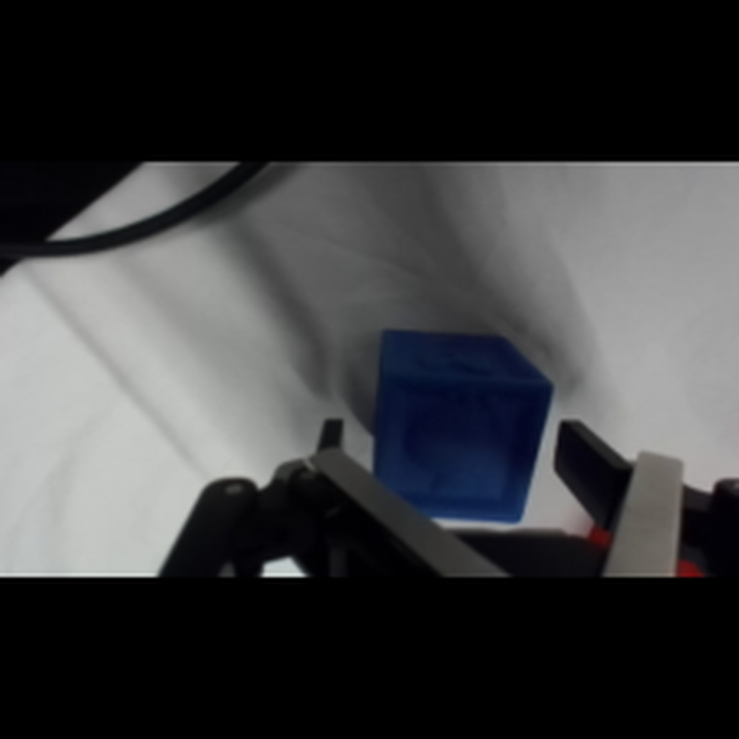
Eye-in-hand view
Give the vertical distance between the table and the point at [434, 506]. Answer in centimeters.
4.8 centimetres
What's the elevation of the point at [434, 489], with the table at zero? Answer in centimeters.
4.8 centimetres
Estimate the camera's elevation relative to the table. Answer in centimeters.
17.1 centimetres
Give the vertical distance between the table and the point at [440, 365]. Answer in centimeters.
3.8 centimetres
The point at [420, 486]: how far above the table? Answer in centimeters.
4.8 centimetres
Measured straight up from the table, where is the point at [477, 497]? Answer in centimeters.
4.9 centimetres
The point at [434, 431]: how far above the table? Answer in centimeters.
4.7 centimetres
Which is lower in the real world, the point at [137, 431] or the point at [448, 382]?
the point at [137, 431]
